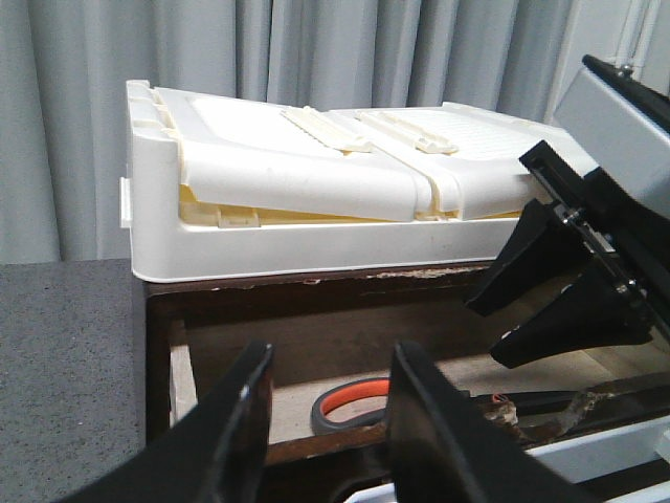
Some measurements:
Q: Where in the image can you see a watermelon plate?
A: not found
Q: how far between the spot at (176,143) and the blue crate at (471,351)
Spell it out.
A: blue crate not found
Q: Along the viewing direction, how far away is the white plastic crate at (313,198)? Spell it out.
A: twenty-seven centimetres
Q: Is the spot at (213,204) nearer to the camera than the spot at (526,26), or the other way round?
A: the spot at (213,204)
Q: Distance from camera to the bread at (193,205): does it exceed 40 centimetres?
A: not in frame
